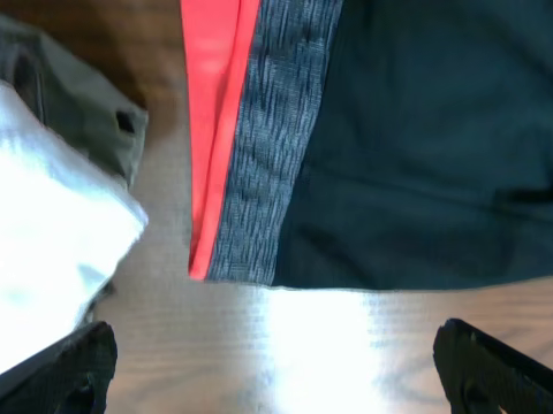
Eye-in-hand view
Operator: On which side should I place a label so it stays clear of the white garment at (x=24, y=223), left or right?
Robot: Right
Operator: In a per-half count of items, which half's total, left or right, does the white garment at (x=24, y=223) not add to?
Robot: Right
